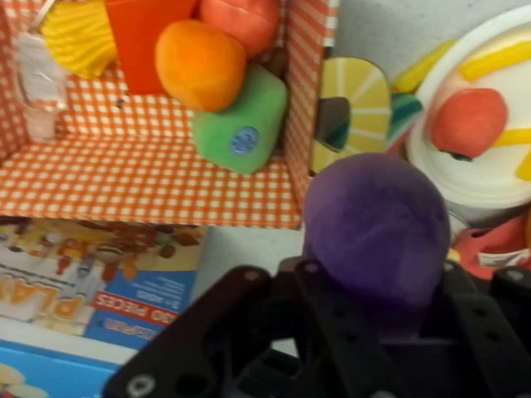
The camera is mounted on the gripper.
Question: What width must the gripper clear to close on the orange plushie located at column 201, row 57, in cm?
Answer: 5.4

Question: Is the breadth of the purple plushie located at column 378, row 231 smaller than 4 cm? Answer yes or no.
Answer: no

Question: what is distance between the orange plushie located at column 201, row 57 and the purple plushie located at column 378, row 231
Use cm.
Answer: 16.7

